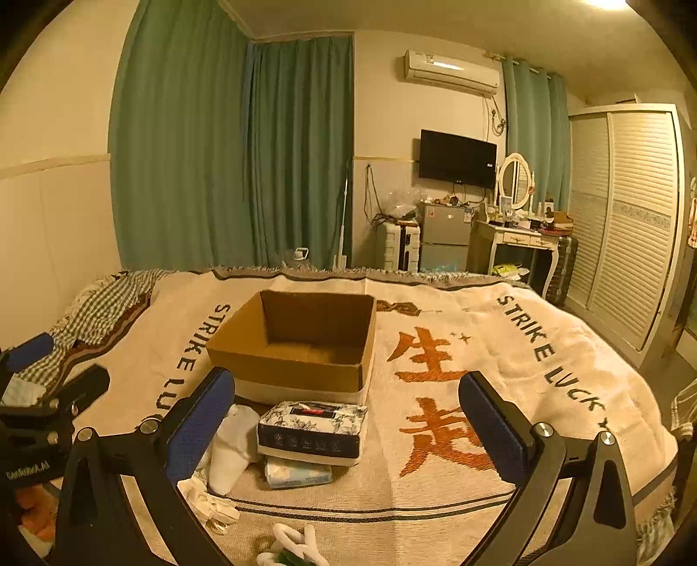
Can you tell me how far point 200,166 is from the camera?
4.342ft

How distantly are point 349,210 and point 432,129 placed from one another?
3.396ft

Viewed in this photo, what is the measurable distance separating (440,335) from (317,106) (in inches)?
86.68

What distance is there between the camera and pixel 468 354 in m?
0.477

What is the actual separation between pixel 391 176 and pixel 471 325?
1.856m

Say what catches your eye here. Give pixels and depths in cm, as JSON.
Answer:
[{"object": "tissue pack", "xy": [296, 475], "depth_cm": 23.9}, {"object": "tissue box", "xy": [312, 429], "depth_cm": 24.9}, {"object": "curtains", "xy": [231, 153], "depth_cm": 171.2}, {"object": "cardboard box", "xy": [301, 348], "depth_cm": 49.2}, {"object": "blanket", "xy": [501, 362], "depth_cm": 43.1}]

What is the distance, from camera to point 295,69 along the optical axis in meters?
1.741

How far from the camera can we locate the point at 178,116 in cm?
98.8

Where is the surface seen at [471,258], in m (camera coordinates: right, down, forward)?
(1.027, -0.278, 2.068)

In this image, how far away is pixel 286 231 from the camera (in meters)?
2.337

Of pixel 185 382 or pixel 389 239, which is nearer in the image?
pixel 185 382

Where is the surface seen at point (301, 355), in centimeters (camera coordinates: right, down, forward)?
(-8.4, 11.5, 47.6)

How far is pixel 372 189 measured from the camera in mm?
2143

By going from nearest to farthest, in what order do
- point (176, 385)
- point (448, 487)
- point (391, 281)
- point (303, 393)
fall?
1. point (448, 487)
2. point (303, 393)
3. point (176, 385)
4. point (391, 281)

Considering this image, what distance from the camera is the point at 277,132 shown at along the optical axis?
1.965m

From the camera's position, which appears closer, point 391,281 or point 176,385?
point 176,385

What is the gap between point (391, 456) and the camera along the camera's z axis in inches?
10.64

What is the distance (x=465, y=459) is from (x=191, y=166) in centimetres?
170.8
